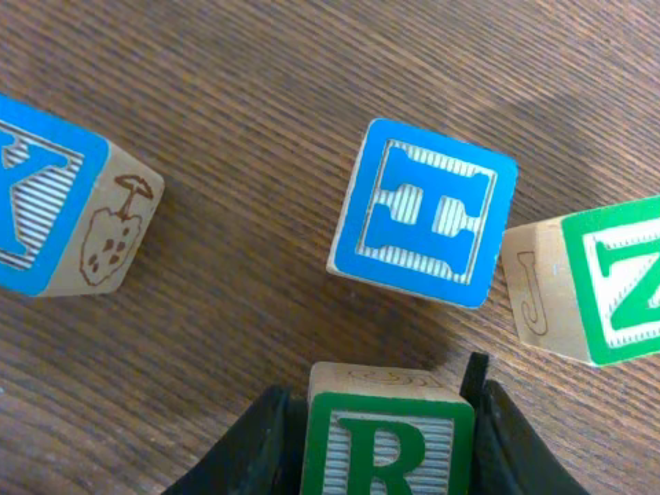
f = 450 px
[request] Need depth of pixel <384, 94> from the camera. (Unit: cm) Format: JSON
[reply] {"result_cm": 11.5}
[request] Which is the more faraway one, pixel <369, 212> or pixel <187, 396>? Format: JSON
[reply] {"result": "pixel <187, 396>"}
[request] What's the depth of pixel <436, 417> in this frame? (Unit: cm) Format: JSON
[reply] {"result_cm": 7.4}
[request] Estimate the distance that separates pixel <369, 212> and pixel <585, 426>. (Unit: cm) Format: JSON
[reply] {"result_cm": 8.5}
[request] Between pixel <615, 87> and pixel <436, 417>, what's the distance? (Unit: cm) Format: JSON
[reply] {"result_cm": 10.4}
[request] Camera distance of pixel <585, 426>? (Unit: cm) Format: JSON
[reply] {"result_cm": 11.2}
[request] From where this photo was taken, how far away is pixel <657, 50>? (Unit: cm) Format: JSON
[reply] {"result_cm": 11.9}
